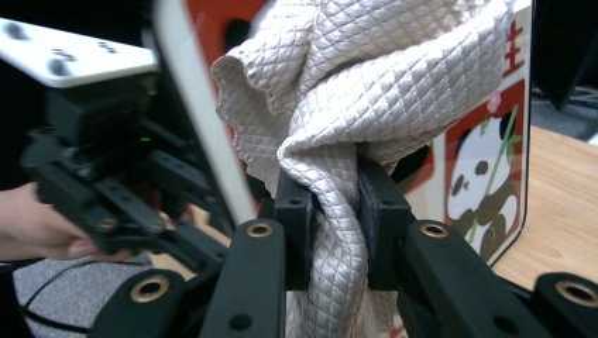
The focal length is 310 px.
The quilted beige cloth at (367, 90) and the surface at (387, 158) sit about 3 cm from each other.
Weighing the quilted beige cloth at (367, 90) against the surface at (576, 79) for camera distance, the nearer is the quilted beige cloth at (367, 90).
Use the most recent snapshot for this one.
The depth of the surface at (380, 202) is 8 cm.
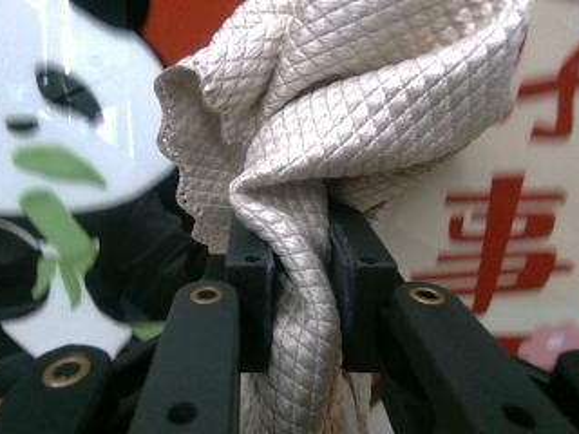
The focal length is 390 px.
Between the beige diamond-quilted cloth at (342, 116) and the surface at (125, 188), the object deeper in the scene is the surface at (125, 188).
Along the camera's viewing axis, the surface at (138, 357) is 6 cm out.
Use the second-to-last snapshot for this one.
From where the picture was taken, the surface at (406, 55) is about 7 cm away.
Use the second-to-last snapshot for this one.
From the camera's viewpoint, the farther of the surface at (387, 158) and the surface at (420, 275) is the surface at (387, 158).
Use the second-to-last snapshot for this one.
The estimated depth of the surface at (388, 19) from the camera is 7 cm.
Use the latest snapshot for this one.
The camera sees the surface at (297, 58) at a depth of 8 cm.
